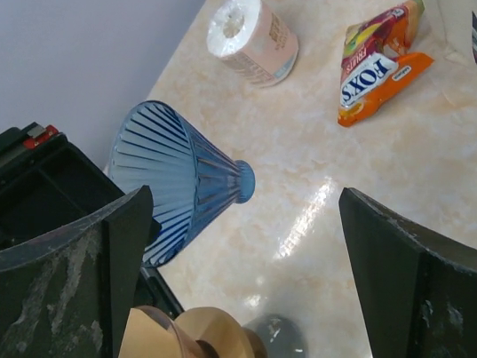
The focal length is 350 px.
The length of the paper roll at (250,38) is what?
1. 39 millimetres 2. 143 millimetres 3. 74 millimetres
2.
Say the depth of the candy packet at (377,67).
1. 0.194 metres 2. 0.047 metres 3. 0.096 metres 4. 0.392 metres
4.
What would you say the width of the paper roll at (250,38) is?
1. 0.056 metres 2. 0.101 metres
2.
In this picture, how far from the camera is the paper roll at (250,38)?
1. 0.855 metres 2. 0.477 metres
2.
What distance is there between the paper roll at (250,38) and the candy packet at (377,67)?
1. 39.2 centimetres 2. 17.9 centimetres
2.
